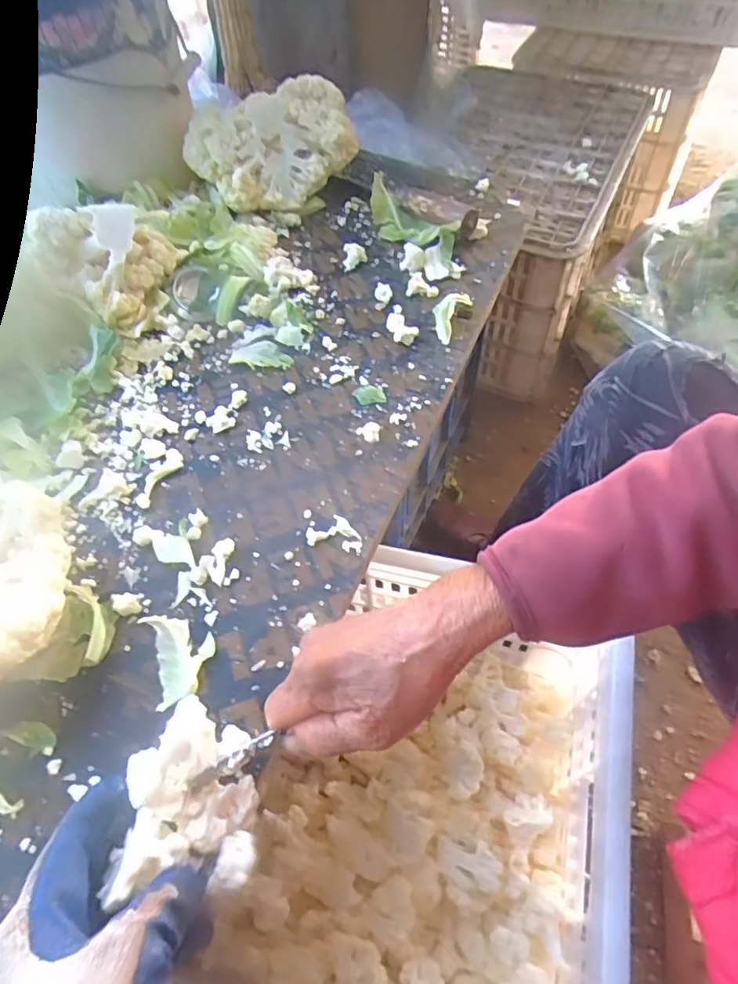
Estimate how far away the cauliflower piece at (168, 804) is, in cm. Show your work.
Edges: (185, 696), (142, 891)
True size ≈ 10.3 cm
Size in pixels = √((185 − 142)² + (891 − 696)²) = 200 px
Focal length ≈ 590 px
Distance from the camera = focal length × true size ÷ size in pixels = 590 × 10.3 ÷ 200 = 30.4 cm
